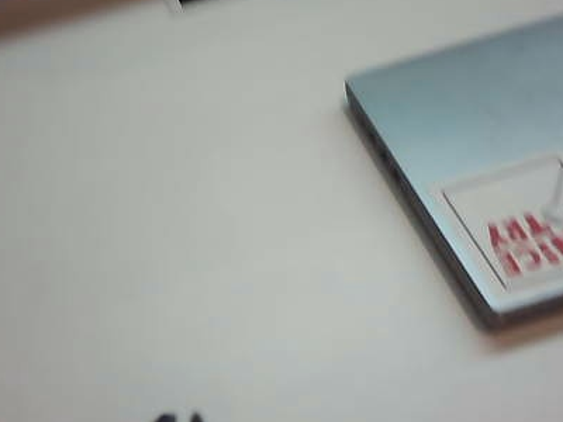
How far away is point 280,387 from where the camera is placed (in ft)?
1.135

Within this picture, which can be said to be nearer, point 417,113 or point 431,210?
point 431,210

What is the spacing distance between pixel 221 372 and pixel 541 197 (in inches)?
8.39

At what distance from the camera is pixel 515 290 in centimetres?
34.8

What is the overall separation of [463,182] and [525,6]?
0.809 ft

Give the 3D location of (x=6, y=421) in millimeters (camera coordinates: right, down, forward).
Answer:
(-151, 116, 350)

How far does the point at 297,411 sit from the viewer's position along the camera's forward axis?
33.6 centimetres

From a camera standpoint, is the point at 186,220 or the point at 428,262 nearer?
the point at 428,262

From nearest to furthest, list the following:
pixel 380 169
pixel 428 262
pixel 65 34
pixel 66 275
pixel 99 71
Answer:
1. pixel 428 262
2. pixel 66 275
3. pixel 380 169
4. pixel 99 71
5. pixel 65 34

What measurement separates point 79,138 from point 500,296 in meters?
0.342

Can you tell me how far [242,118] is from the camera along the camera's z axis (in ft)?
1.661

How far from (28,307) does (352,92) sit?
0.896ft

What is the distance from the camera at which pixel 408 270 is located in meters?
0.389

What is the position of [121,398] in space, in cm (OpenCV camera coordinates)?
(-8.8, 10.3, 35.1)

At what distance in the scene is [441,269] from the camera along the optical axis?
0.387 m

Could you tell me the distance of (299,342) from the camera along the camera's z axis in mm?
363

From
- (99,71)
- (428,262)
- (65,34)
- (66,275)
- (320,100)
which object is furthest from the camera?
(65,34)

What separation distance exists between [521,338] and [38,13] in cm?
57.6

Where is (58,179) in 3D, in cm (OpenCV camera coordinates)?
(-17.2, -2.4, 48.3)

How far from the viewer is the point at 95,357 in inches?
14.59

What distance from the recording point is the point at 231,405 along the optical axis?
342 mm

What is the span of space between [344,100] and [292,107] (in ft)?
0.136

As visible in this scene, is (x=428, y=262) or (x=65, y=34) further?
(x=65, y=34)
